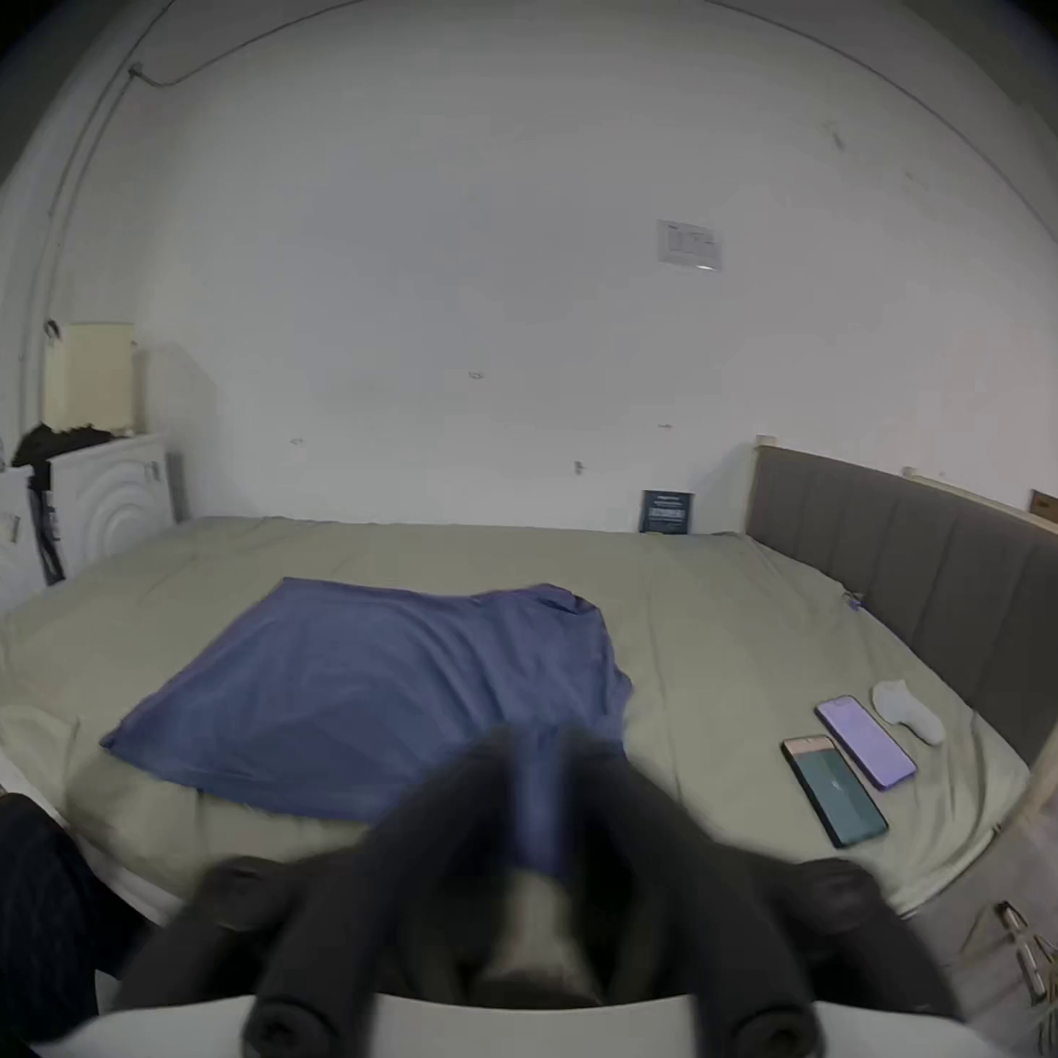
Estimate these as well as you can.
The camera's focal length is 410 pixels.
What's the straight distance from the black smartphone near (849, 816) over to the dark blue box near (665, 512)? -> approx. 112.9 centimetres
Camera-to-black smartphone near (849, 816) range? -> approx. 28.3 centimetres
